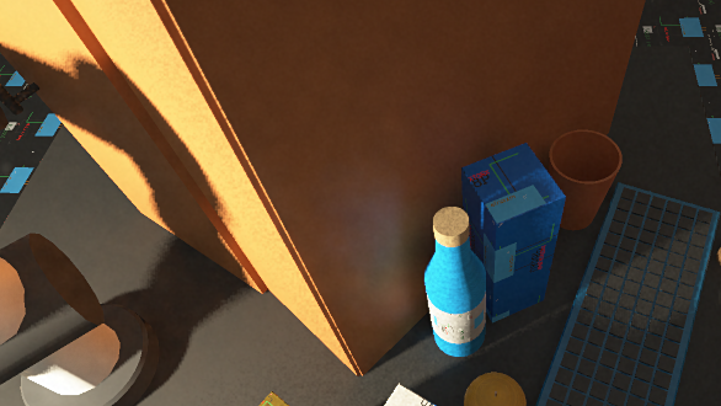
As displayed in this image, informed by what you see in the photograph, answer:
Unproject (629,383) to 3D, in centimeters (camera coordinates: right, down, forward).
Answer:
(28.4, 19.0, 54.7)

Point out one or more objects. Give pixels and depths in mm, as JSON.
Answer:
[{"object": "box", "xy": [512, 226], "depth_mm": 484}]

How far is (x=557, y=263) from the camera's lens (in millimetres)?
664

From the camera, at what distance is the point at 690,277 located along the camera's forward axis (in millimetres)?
603

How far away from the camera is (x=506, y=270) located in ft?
1.78

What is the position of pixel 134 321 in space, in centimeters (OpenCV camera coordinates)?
(-26.2, 14.1, 68.6)

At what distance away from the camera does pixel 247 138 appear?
0.33 metres

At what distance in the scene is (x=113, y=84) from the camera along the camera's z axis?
1.466 feet

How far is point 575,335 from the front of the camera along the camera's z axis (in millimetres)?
589

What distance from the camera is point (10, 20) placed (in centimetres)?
49.6

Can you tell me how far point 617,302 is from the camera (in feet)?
1.99
